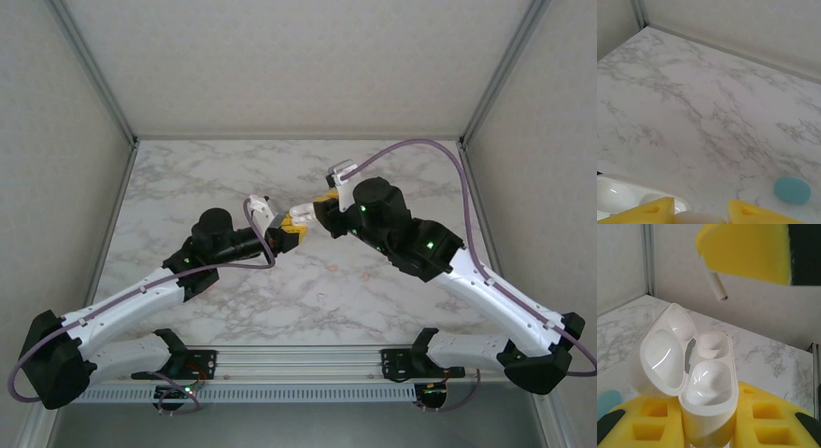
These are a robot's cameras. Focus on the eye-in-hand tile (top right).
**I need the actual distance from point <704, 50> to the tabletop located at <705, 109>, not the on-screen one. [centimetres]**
23.8cm

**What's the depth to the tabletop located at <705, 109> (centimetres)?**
57.5cm

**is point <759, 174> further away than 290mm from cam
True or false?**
true

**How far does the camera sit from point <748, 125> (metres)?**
0.539m

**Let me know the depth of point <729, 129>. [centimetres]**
53.4cm

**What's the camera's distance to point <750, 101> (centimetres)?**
58.5cm

